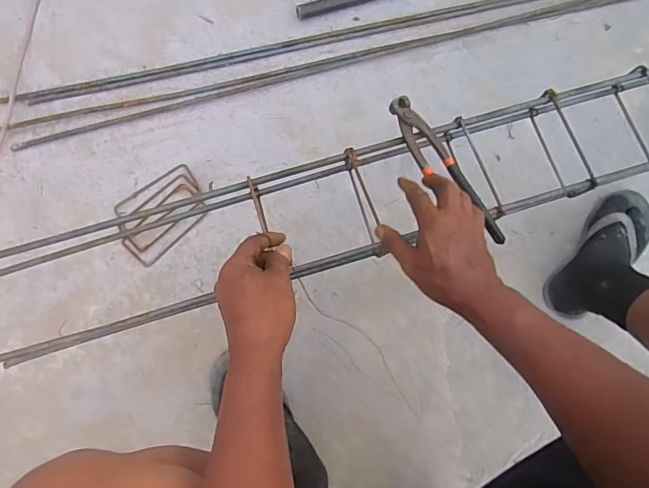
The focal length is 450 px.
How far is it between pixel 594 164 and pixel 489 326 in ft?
2.250

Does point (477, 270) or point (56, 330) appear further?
point (56, 330)

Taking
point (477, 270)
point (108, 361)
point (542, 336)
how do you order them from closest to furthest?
point (542, 336) < point (477, 270) < point (108, 361)

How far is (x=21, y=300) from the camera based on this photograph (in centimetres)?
74.4

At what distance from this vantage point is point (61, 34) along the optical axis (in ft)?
2.692

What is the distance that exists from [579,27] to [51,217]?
1083 mm

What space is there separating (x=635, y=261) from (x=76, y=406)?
99.5cm

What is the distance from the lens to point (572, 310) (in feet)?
2.528

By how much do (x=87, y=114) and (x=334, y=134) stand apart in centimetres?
46.4

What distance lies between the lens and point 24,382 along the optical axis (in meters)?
0.727

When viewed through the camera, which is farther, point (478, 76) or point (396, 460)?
point (478, 76)

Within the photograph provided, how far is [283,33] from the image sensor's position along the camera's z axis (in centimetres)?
84.9

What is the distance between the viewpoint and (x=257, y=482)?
312mm

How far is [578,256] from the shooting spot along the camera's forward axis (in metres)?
0.776

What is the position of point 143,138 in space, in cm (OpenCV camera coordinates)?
(-33.8, -19.7, 80.0)

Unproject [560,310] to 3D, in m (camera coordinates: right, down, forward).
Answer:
(0.399, 0.111, 0.789)

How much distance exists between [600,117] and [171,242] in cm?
84.2

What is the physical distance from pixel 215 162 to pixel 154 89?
0.186m

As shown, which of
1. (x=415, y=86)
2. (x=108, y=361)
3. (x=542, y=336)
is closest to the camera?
(x=542, y=336)

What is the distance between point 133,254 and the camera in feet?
2.508

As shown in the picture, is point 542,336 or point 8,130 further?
point 8,130

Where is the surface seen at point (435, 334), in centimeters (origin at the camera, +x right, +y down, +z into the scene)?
(18.5, 15.0, 77.2)

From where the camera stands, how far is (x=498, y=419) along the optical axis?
758 mm
